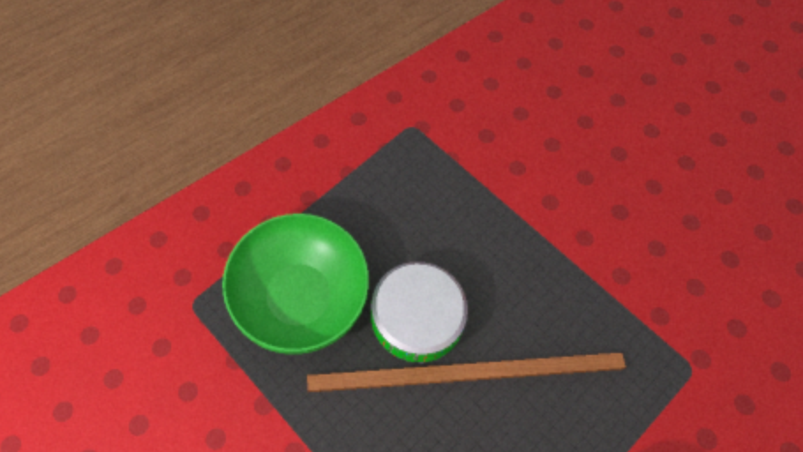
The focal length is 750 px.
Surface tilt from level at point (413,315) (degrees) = 0
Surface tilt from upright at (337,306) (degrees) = 63
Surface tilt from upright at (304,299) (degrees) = 90
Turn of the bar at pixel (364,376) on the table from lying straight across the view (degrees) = 6
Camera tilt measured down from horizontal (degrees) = 64
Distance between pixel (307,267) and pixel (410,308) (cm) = 11.2
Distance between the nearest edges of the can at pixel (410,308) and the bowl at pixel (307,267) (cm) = 0.6
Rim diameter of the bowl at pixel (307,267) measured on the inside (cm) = 12.6
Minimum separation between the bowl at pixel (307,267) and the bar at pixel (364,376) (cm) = 2.3
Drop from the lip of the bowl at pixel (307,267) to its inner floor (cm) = 3.8
